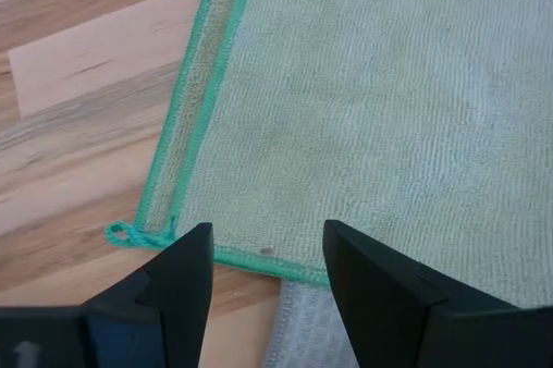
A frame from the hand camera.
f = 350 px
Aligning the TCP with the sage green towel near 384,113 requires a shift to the right.
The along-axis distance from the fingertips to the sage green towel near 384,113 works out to 78 millimeters.
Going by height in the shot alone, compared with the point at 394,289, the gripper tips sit higher.
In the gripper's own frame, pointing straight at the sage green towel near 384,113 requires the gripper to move up.
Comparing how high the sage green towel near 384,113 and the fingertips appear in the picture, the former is higher.
